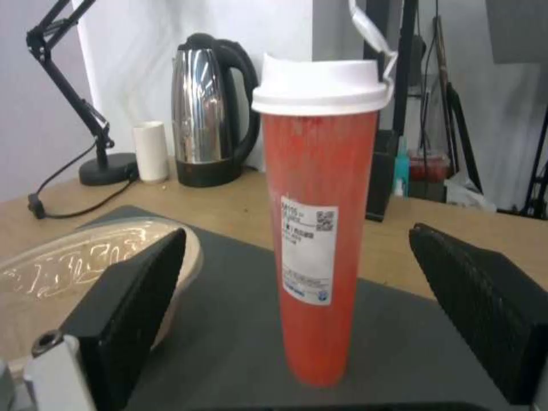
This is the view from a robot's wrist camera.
**Question:** Between the white lid at (345, 86) and the cup at (149, 135), how far is it? Answer in cm. Roughly is fine. Write numbers in words.
**Answer:** Fifty-six centimetres

**Question:** What is the true length of the white lid at (345, 86), not its size in pixels? Answer in cm. Roughly is fine. Write numbers in words.
**Answer:** Eight centimetres

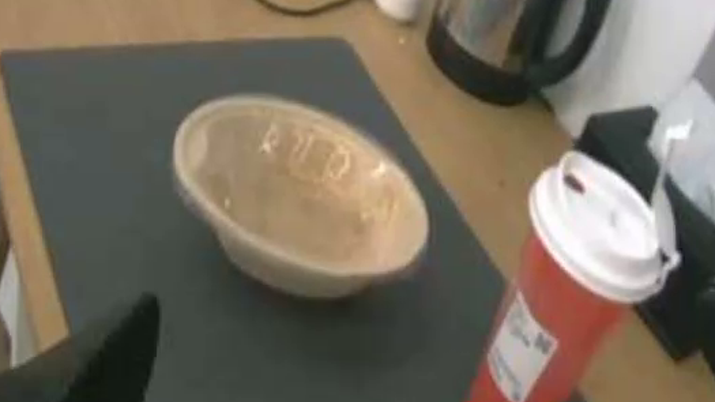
**Question:** Between the white lid at (594, 221) and the bowl at (308, 205), how far is it? Answer in cm. Roughly is fine. Write numbers in words.
**Answer:** Twenty-seven centimetres

**Question:** What is the true length of the bowl at (308, 205), not its size in pixels? Answer in cm. Roughly is fine. Write numbers in words.
**Answer:** Twenty-one centimetres

